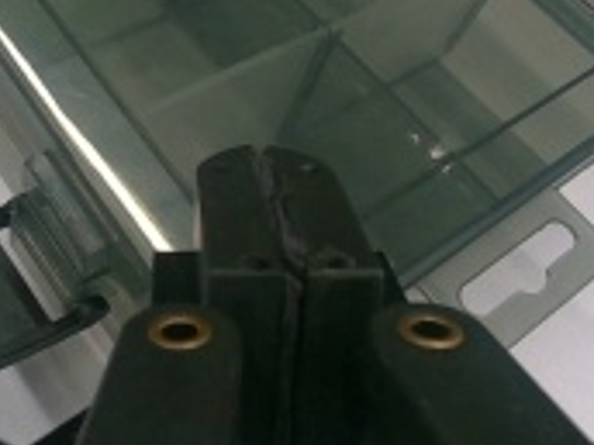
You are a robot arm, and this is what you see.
The distance from the camera to pixel (198, 288) is nine centimetres.
Along the camera's viewing axis, pixel (105, 194) is eleven centimetres out.
The Euclidean distance from pixel (212, 408) to pixel (253, 298) measures two centimetres.
Pixel (139, 229) appears at a camera distance of nine centimetres.
The distance from the camera to pixel (253, 298) is eight centimetres.
